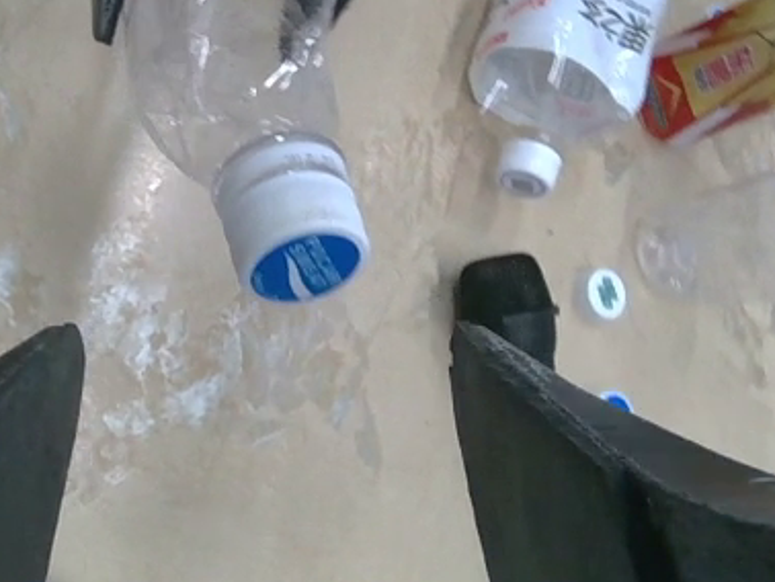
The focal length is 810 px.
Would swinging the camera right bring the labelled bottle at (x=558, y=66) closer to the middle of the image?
yes
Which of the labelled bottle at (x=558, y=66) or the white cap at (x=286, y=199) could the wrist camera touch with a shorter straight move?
the white cap
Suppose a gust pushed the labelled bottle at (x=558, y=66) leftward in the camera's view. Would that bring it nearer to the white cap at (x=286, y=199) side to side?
yes
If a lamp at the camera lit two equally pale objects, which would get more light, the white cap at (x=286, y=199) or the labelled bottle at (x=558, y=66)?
the white cap
